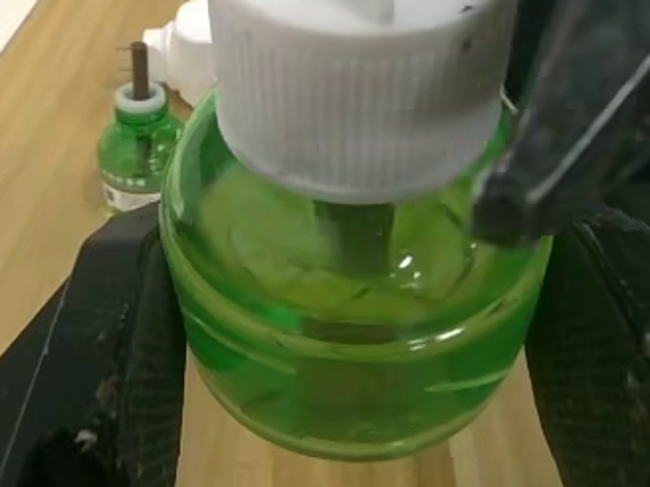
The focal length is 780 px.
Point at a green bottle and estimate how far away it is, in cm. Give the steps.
Position in the image: (355, 331)
Edge pixels: (170, 266), (535, 301)
Apparent span = √((535 − 170)² + (301 − 266)²) = 367 px
Real span ≈ 3.5 cm
Depth = focal length × real span / apparent span = 780 × 3.5 / 367 = 7.4 cm
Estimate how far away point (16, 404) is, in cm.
6.2
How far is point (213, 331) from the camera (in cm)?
7.5
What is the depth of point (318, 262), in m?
0.069
